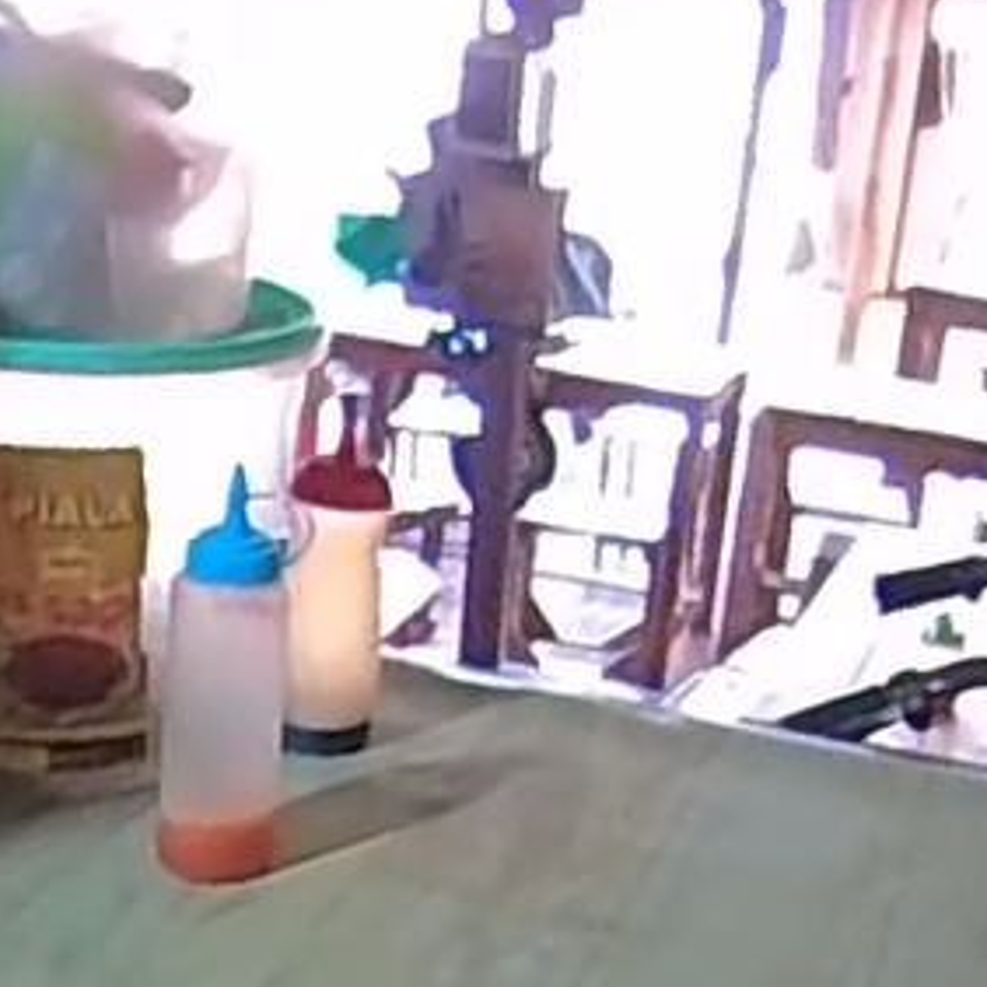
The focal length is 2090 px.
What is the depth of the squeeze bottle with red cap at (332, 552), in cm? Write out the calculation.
Edges: (348, 393), (330, 756)
True size: about 19.5 cm
Apparent size = sqrt((348 - 330)^2 + (756 - 393)^2) = 363 px
Distance from the camera = focal length * true size / apparent size = 2090 * 19.5 / 363 = 112.3 cm
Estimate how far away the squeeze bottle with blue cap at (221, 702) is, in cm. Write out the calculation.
Edges: (235, 467), (213, 885)
True size: about 19.5 cm
Apparent size = sqrt((235 - 213)^2 + (885 - 467)^2) = 419 px
Distance from the camera = focal length * true size / apparent size = 2090 * 19.5 / 419 = 97.3 cm
